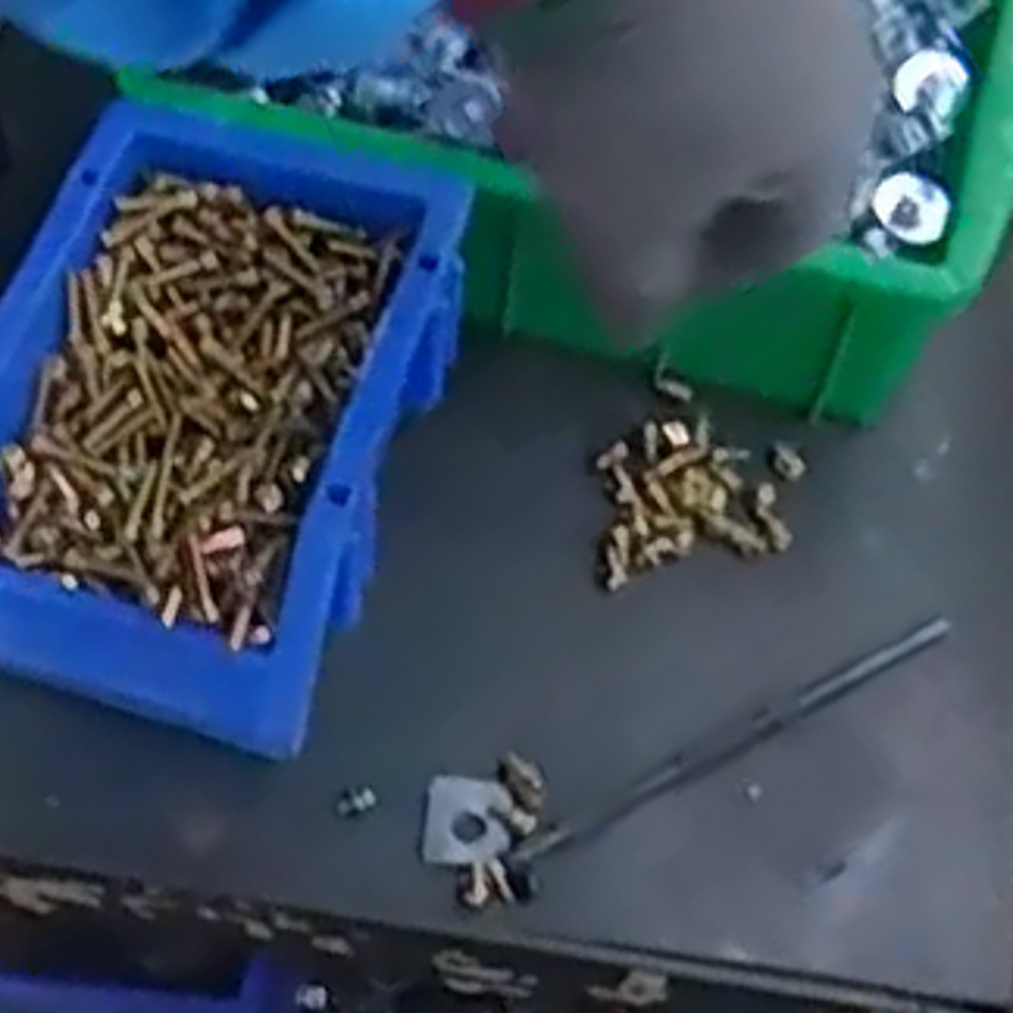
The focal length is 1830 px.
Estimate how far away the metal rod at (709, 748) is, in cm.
47.5
